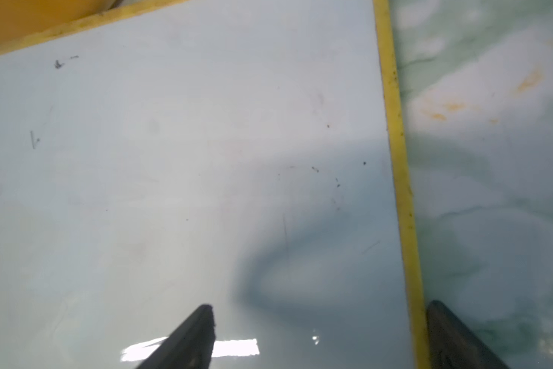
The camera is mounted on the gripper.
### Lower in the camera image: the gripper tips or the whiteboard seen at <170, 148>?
the gripper tips

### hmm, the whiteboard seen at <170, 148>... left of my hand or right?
left

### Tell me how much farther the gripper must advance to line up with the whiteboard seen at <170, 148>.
0.052 m

